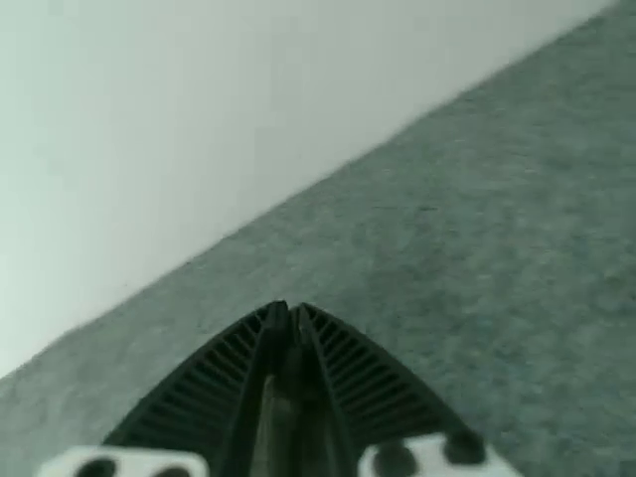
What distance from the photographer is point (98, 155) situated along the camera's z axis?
36.9cm

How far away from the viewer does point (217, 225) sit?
17.87 inches

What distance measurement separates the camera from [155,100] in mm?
368

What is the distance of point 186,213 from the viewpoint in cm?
42.9

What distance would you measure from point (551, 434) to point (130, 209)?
1.223 ft

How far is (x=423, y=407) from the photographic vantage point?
0.294 feet

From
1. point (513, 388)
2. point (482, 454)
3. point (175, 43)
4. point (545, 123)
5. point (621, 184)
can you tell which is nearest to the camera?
point (482, 454)

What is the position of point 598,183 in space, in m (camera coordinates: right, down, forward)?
(0.249, -0.049, 0.397)

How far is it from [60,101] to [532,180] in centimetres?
40.0

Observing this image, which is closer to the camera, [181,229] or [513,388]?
[513,388]

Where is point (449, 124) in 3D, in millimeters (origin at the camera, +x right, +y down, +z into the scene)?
(142, -123, 481)

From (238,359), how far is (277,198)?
378mm

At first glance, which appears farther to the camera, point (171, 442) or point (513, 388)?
point (513, 388)

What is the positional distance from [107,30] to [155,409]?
12.65 inches

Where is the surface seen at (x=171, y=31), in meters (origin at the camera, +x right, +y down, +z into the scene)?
(-0.111, -0.159, 0.345)

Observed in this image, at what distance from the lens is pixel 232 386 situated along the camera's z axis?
0.318ft

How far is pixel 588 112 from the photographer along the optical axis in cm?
44.3

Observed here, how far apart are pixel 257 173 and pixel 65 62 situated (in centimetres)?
18.4

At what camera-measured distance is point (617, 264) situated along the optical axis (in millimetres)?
352

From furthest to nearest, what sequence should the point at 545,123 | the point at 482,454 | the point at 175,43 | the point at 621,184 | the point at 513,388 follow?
the point at 545,123 > the point at 621,184 > the point at 175,43 > the point at 513,388 > the point at 482,454

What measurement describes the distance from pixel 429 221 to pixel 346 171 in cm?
10.8

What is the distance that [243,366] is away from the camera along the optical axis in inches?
4.18

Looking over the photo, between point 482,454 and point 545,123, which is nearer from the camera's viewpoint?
point 482,454
